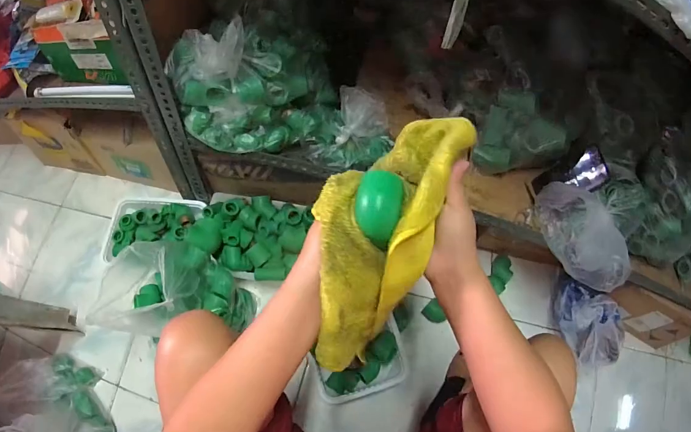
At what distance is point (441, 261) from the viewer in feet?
1.222

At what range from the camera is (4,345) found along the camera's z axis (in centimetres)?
69.7

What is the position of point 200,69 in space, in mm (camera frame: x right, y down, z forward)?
(-228, -250, 561)

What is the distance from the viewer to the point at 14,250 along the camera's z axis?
2.775 ft

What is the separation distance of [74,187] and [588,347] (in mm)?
1480

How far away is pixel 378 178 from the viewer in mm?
346

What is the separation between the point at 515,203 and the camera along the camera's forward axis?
0.717 meters

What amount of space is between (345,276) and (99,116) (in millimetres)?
809

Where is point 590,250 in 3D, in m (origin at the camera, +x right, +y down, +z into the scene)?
(0.447, 0.046, 0.575)

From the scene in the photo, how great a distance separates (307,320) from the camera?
0.335m

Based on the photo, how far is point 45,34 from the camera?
51.2 centimetres

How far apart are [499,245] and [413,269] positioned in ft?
2.250

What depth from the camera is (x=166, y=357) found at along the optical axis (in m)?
0.346

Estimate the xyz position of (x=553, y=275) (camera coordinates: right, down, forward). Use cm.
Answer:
(62.5, 15.3, 98.9)

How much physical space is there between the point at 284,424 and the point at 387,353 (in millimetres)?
372

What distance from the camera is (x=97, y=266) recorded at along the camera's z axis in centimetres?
81.6

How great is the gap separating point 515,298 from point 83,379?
110.3 cm

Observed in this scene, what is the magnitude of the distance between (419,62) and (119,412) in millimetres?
1037
